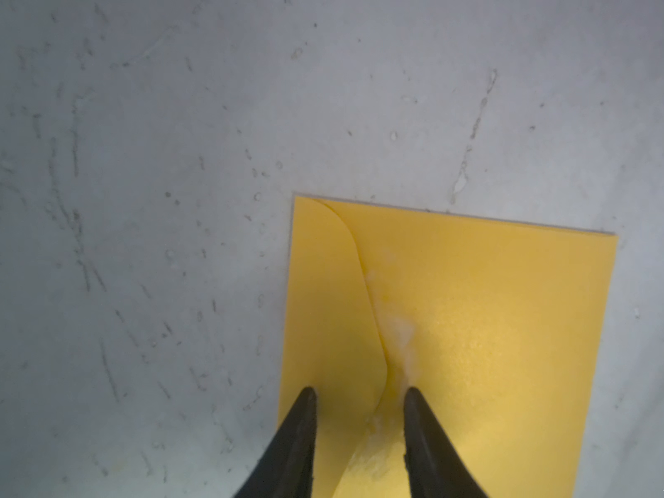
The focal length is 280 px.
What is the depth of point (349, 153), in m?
0.09
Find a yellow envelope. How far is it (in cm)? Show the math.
Position in the image: (459, 306)
Edge pixels: (284, 344), (591, 381)
Size in the image = sqrt((591 - 284)^2 + (381 - 344)^2) = 309 px
Physical size: about 11.1 cm
Depth = focal length * physical size / size in the image = 280 * 11.1 / 309 = 10.1 cm
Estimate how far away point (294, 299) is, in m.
0.10
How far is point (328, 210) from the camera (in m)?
0.09
